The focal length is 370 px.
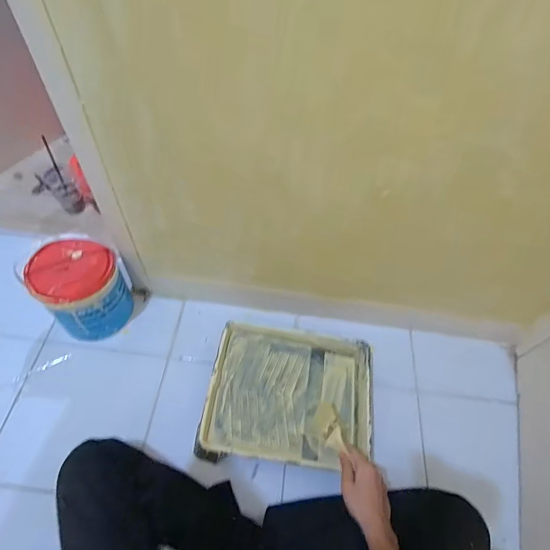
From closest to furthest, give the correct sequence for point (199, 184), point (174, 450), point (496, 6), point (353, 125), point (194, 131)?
point (496, 6) < point (353, 125) < point (194, 131) < point (199, 184) < point (174, 450)

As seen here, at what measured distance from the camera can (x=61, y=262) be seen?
79.3 cm

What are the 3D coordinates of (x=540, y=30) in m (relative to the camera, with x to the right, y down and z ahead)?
(0.291, -0.268, 0.411)

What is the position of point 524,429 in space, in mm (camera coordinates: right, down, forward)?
(542, 336, 812)

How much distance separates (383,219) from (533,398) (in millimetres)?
550

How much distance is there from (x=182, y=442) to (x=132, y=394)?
15.4cm

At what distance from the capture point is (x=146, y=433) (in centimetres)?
79.6

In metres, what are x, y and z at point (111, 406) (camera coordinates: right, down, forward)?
(-0.360, 0.289, 0.823)

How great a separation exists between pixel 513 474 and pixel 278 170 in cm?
82.6

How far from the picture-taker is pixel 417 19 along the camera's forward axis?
0.414m

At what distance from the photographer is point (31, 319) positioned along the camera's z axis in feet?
2.937

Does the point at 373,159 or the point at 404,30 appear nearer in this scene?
the point at 404,30

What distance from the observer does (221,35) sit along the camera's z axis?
1.505ft

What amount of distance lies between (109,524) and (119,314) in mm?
420

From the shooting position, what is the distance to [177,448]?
80.1 cm

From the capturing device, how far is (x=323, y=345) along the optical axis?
0.888 m

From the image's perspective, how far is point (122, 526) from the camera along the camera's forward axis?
63.9 centimetres

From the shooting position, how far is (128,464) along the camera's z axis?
68.2 centimetres

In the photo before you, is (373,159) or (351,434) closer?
(373,159)

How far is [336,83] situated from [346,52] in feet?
0.126

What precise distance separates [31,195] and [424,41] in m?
1.160

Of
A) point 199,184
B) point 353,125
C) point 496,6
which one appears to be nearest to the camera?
point 496,6

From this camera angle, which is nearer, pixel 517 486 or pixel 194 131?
pixel 194 131
